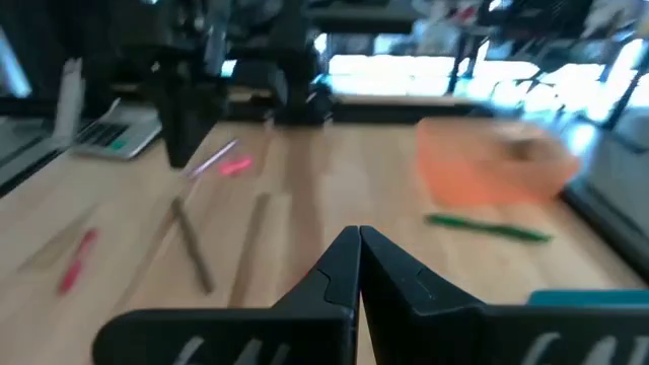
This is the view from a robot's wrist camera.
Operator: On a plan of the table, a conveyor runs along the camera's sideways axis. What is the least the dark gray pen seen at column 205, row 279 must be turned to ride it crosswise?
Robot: 32°
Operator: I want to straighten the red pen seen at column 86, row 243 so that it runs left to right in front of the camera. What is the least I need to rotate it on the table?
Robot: 77°
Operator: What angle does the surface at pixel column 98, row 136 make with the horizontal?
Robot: 10°
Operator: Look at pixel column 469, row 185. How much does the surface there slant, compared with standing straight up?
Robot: 4°
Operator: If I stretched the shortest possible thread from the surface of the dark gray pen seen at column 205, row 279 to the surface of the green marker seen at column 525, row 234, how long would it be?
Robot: 24.8 cm
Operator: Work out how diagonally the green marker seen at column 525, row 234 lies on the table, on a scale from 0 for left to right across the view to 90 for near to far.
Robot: 11°
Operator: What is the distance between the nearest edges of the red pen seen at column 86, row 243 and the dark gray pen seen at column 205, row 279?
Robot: 7.7 cm
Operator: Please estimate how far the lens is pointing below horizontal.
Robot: 35°
